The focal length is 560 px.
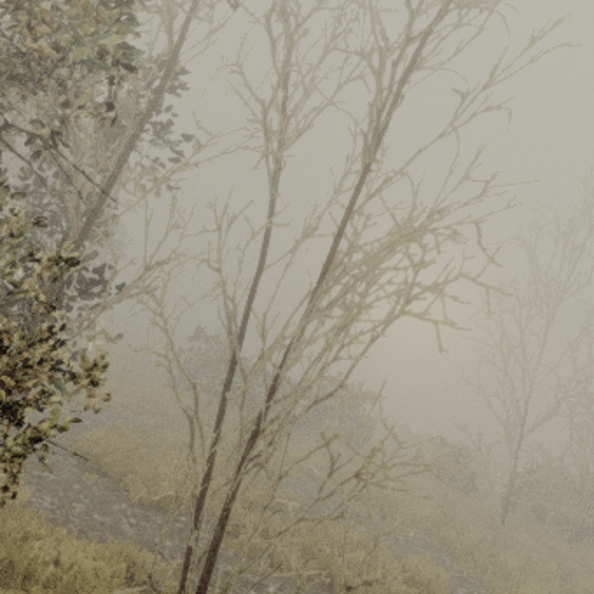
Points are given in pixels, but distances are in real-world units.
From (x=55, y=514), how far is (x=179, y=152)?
7.02 meters

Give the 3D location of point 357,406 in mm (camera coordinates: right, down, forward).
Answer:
(3175, 5291, 28592)

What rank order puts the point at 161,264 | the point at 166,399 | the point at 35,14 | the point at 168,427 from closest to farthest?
the point at 35,14, the point at 161,264, the point at 168,427, the point at 166,399

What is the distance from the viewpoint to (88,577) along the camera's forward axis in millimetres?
8059

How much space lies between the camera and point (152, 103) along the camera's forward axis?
838 centimetres

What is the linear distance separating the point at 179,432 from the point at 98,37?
1452cm

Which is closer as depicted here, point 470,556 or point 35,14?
point 35,14

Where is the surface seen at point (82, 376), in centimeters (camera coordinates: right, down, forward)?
(-153, 54, 432)

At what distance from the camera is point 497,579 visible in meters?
15.3

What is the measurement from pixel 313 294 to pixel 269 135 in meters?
2.76

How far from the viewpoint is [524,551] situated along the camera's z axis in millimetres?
18919

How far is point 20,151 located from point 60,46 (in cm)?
2676

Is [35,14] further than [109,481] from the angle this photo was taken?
No

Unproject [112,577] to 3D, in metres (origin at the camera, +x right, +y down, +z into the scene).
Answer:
(-2.56, 3.92, 8.72)

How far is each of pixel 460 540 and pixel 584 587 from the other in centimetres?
348

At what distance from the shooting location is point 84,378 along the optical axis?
14.2 ft

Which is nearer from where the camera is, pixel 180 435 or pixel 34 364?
pixel 34 364

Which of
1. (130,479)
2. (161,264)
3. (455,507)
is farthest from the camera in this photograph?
(455,507)

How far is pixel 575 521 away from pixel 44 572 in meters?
19.3

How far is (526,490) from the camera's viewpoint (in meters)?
25.4

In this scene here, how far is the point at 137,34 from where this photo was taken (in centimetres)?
532

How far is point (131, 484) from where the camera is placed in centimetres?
1258

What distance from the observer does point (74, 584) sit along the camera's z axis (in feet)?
26.8
